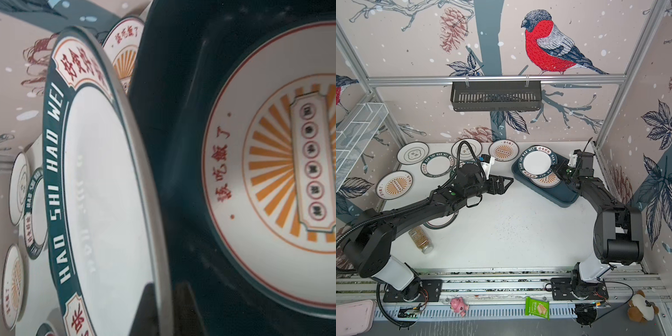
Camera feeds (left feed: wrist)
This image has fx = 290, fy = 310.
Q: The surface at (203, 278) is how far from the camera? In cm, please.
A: Around 25.4 centimeters.
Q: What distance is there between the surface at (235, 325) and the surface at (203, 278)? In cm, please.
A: Around 4.2 centimeters.
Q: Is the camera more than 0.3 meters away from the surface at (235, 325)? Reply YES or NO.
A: NO.
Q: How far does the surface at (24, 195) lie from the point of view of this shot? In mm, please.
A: Around 778 millimeters.
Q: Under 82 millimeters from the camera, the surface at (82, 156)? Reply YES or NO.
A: NO.
